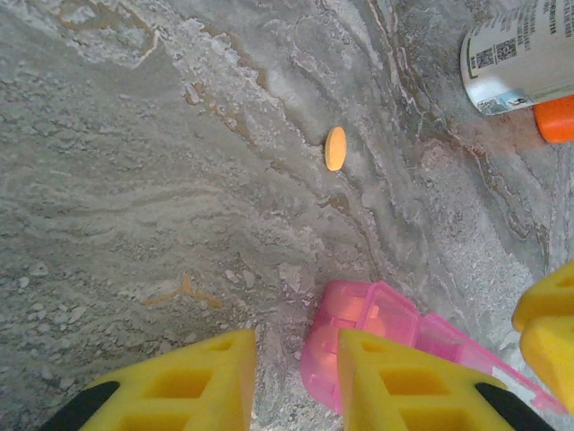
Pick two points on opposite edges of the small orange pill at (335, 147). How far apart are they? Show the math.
True span ≈ 1.6 cm
Edges: (335, 127), (335, 170)
Span in pixels = 170 − 127 = 43 px
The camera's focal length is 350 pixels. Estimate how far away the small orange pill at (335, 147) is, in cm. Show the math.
Depth = focal length × true span ÷ span in pixels = 350 × 1.6 ÷ 43 = 13.0 cm
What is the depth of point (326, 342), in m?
0.106
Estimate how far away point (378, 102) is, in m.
0.148
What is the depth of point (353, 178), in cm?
13.6
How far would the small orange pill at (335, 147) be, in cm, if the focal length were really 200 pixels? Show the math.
Depth = focal length × true span ÷ span in pixels = 200 × 1.6 ÷ 43 = 7.4 cm
